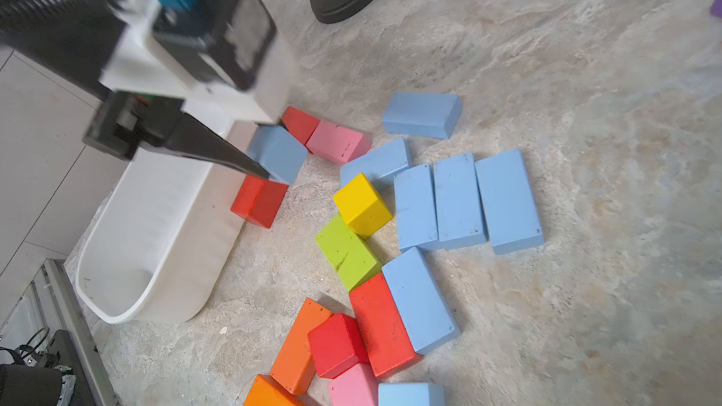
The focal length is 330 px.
Cropping in from just one edge, from which edge, top or bottom, would the blue cube at <412, 405> survive longer than the pink brick at <337, 144>?
top
Suppose scene points in front of the lens get negative z values. Which object's z is the minimum of the two, the blue cube at <412, 405> or the pink brick at <337, 144>?
the pink brick
Would it be correct to say the blue cube at <412, 405> sits farther from the lens than the pink brick at <337, 144>?
no
